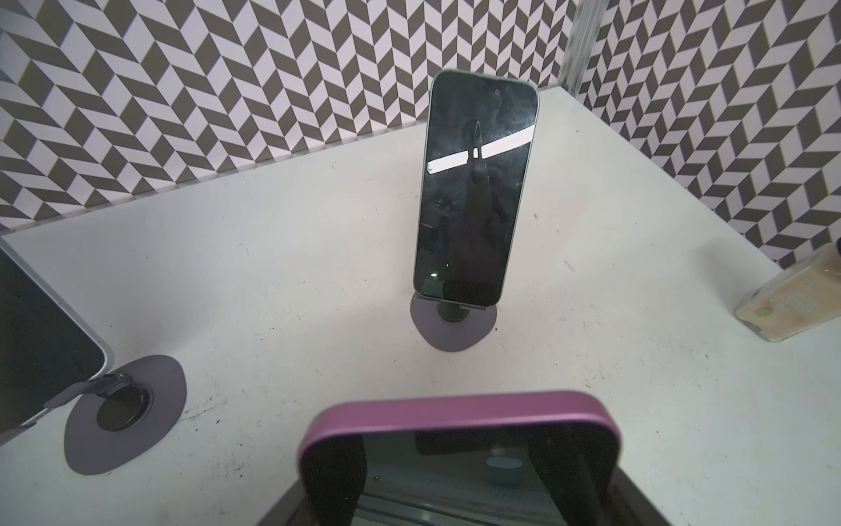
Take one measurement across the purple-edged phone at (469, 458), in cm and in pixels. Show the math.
Physical span ≈ 7.0 cm
Edges: (298, 458), (617, 458)
Span in the image = 617 − 298 = 319 px
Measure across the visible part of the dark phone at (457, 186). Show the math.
Physical span ≈ 6.9 cm
Edges: (422, 181), (520, 197)
Span in the image = √((520 − 422)² + (197 − 181)²) = 99 px
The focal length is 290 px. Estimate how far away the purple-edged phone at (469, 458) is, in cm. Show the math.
Depth = focal length × physical span ÷ span in the image = 290 × 7.0 ÷ 319 = 6.4 cm
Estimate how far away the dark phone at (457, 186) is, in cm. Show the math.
Depth = focal length × physical span ÷ span in the image = 290 × 6.9 ÷ 99 = 20.2 cm
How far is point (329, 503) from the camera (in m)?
0.071
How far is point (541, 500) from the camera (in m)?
0.073
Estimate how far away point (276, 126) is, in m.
0.408
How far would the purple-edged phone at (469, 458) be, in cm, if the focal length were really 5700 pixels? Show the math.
Depth = focal length × physical span ÷ span in the image = 5700 × 7.0 ÷ 319 = 125.1 cm
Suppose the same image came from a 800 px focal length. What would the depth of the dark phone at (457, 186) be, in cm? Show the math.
Depth = focal length × physical span ÷ span in the image = 800 × 6.9 ÷ 99 = 55.8 cm
